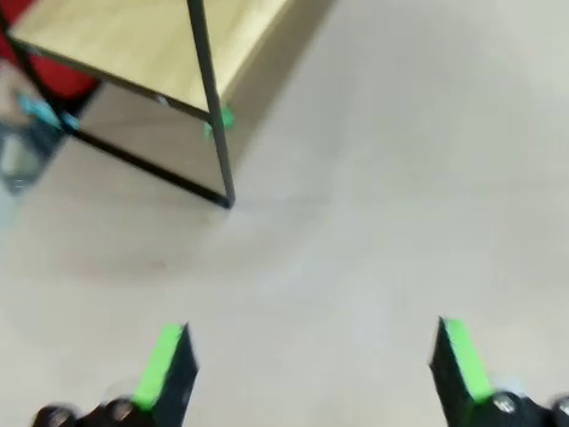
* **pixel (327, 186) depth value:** 430 mm
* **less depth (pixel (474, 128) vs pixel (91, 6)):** Pixel (91, 6)
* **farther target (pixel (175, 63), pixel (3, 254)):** Pixel (3, 254)
